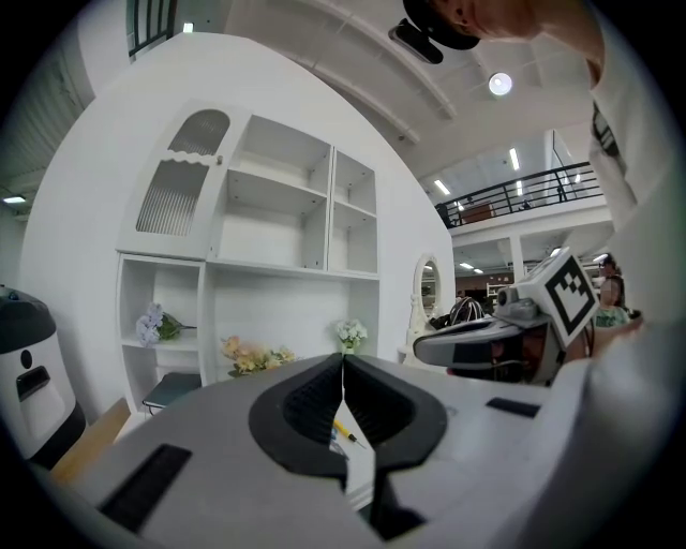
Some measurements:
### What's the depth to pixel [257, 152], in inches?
27 inches.

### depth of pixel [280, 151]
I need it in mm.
699 millimetres.

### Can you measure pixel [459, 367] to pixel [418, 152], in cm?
608 centimetres.

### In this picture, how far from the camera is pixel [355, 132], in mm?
1155 millimetres.

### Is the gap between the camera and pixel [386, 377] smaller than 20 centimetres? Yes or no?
Yes.

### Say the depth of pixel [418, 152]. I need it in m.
4.14 metres.

